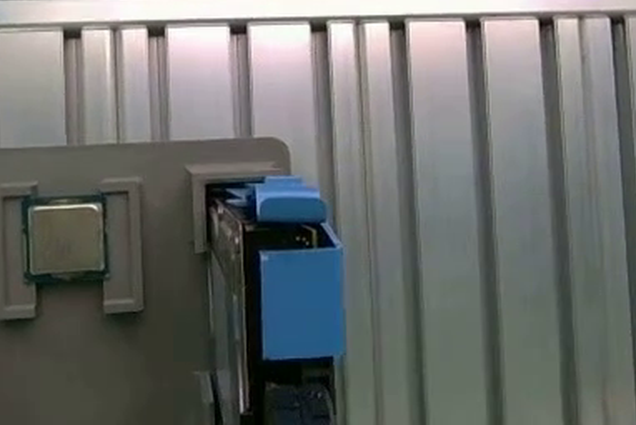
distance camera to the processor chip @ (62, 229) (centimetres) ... 28.5
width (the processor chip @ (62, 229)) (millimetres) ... 34
